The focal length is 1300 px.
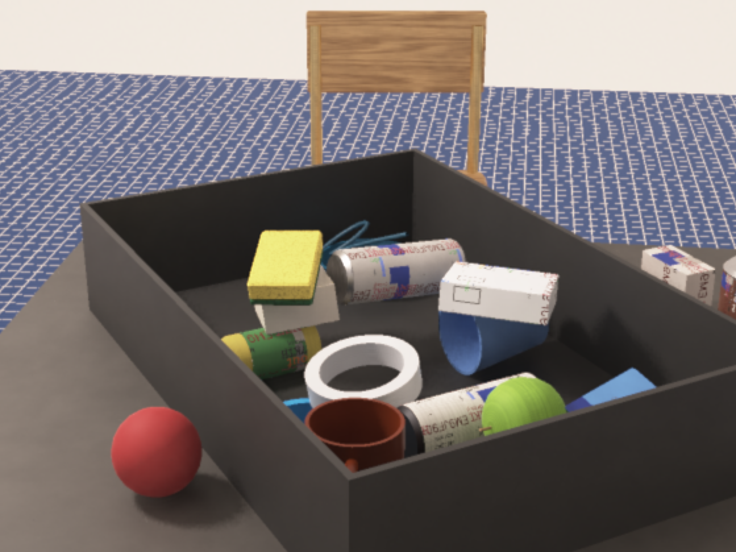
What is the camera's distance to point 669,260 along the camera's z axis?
4.368 feet

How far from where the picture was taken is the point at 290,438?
93.2 centimetres

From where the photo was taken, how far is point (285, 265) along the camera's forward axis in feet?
3.940

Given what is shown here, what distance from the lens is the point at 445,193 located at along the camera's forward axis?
1458mm

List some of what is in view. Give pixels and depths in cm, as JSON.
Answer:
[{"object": "sponge", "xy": [286, 269], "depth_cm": 119.6}, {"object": "ball", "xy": [156, 452], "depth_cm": 101.1}, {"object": "box", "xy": [499, 293], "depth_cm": 115.4}]

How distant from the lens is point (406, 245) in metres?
1.268

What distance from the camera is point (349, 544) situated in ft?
2.864

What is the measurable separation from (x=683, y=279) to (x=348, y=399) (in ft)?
1.440

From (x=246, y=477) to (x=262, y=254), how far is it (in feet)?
0.846

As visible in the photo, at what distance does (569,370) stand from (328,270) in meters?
0.252

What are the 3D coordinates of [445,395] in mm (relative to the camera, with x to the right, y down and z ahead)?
(66, 101, 1094)

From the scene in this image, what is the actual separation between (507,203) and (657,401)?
16.59 inches

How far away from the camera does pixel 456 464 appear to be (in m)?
0.894

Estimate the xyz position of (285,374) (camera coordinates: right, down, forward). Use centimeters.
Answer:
(-7.9, 9.4, 124.2)

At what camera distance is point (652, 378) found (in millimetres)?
1187
